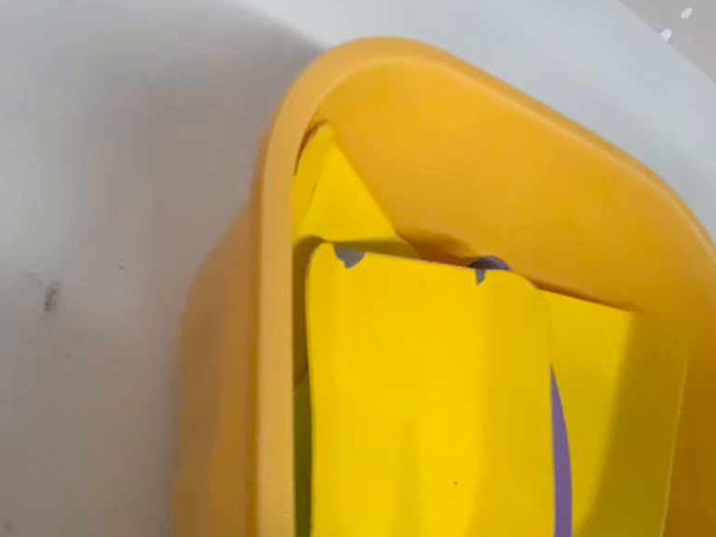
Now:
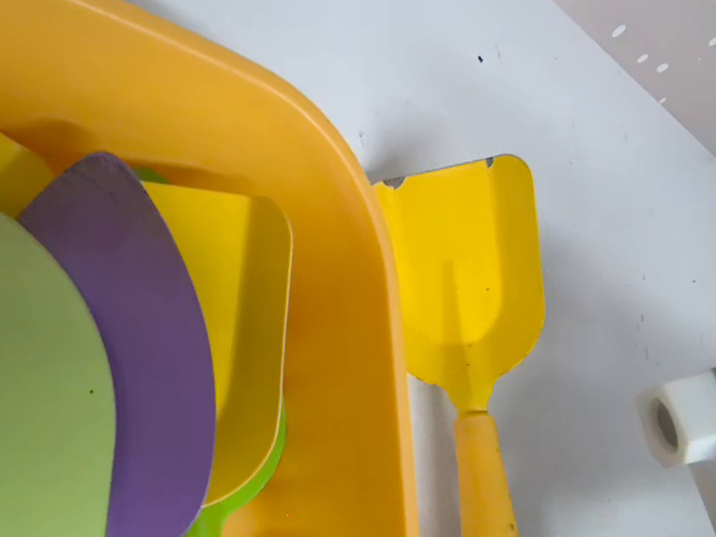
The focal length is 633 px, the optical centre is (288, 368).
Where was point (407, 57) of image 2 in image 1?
hidden
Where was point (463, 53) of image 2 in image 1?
[714, 187]
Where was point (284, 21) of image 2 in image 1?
hidden
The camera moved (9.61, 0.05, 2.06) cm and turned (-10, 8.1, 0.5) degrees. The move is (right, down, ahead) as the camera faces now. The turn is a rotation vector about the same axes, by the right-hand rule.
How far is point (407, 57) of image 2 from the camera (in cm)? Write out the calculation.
In image 1: hidden, so can't triangulate
Depth by eye ≈ 32.1 cm
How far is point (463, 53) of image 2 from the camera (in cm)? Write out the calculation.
In image 1: (714, 187)
Lens distortion: small, but non-square pixels can throw off triangulation
Depth by eye ≈ 35.6 cm
